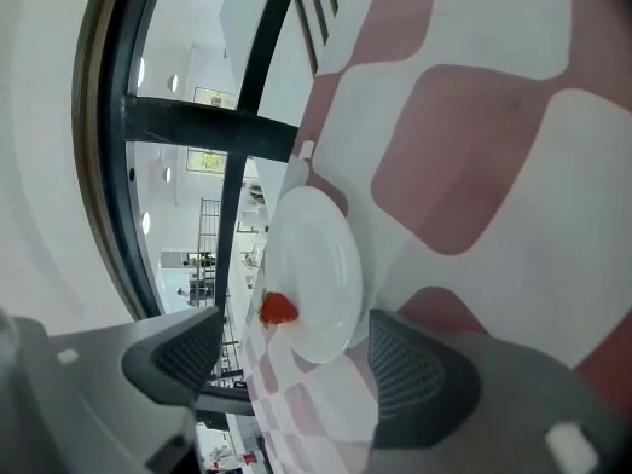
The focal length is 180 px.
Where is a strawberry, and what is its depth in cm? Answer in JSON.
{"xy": [279, 308], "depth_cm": 14.7}
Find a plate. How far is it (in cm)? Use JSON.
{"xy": [320, 259], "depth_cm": 15.7}
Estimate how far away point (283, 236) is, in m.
0.212
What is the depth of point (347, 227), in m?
0.130
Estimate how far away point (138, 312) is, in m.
0.369
